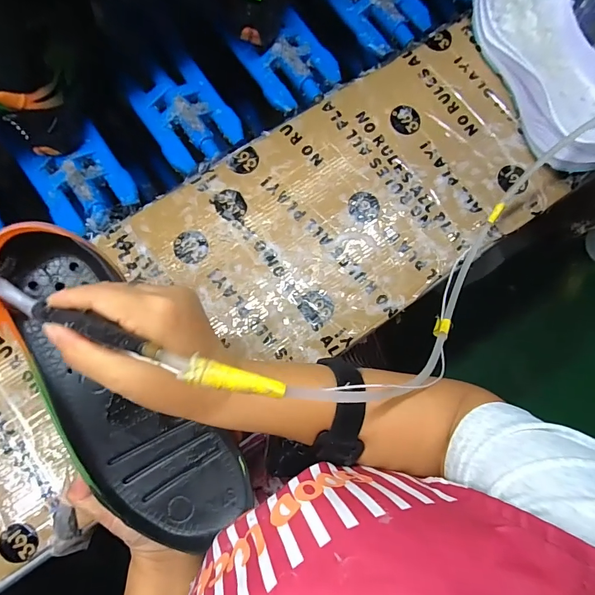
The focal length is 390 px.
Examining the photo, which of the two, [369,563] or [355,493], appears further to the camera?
[355,493]

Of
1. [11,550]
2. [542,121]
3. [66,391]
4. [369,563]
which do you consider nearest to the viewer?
[369,563]

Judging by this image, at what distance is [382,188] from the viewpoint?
0.428 metres

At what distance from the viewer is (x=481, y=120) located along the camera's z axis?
0.448m

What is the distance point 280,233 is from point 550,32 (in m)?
0.372

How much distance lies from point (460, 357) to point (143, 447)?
1.192 meters

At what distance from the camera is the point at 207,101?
0.492 metres

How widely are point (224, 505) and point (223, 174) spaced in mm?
321

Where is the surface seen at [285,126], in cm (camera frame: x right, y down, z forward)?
(-1.2, -18.1, 44.1)

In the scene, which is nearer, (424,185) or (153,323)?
(153,323)

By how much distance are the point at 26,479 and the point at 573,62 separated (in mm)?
698

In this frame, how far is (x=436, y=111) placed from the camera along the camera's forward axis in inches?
17.76

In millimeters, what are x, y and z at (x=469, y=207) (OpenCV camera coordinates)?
(186, -95, 426)

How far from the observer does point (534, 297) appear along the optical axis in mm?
1206

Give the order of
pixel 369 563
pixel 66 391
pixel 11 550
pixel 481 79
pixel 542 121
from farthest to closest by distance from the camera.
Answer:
pixel 481 79 → pixel 542 121 → pixel 11 550 → pixel 66 391 → pixel 369 563

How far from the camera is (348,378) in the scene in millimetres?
275

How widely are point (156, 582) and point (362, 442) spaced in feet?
0.651

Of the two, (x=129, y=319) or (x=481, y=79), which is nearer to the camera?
(x=129, y=319)

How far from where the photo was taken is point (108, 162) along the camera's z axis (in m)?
0.472

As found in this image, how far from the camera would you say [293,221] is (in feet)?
1.366

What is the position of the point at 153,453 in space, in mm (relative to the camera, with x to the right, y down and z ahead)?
(-112, 123, 296)

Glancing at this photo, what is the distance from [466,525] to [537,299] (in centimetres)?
121.8

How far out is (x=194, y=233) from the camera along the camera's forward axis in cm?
40.9
